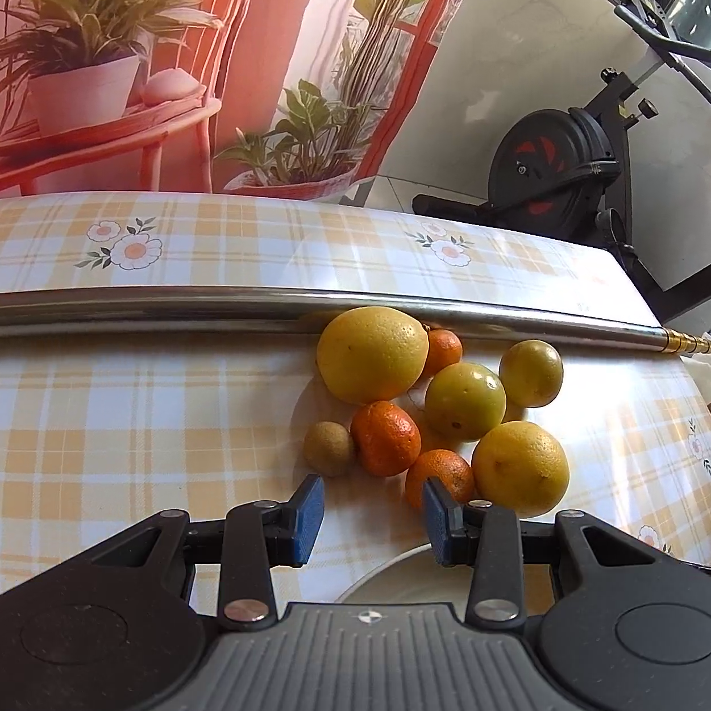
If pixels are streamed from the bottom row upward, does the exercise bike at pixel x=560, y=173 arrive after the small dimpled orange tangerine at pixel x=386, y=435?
yes

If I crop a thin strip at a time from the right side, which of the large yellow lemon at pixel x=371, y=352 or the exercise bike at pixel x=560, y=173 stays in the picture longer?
the large yellow lemon

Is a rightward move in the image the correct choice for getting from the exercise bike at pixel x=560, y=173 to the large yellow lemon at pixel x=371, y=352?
no

